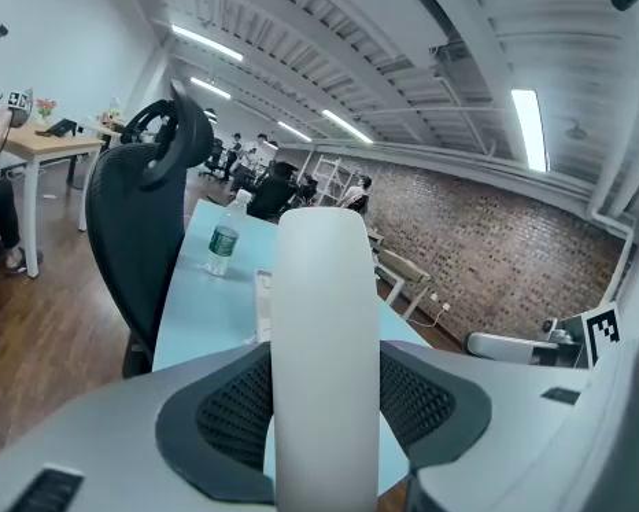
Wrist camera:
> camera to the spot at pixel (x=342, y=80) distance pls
2.82 meters.
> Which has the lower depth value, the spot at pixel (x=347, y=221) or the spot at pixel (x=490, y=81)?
The spot at pixel (x=347, y=221).
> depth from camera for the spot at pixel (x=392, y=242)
4.45 meters.
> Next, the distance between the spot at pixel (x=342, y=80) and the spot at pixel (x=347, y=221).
4.04 meters.
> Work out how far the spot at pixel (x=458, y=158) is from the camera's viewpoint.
2.84 meters.
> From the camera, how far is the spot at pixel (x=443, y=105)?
2.29 meters.
